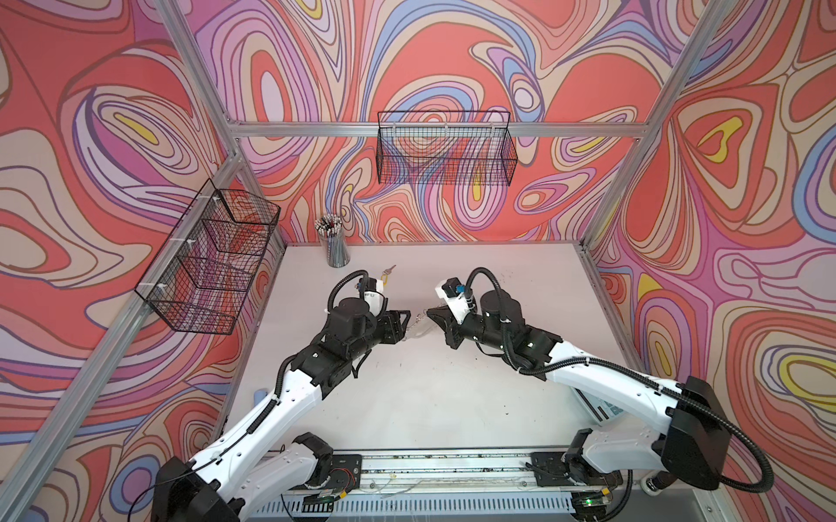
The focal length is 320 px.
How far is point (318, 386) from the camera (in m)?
0.52
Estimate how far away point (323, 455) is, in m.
0.65
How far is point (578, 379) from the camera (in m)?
0.52
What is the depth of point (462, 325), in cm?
66.2
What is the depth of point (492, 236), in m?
1.27
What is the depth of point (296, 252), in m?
1.26
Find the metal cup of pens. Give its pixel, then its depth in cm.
(330, 228), 103.6 cm
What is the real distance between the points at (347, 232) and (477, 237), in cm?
51.1
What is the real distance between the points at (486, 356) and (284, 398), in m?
0.40
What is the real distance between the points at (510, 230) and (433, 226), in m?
0.30
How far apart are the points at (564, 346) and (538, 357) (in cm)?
5.0
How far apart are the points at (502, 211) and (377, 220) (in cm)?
47.0
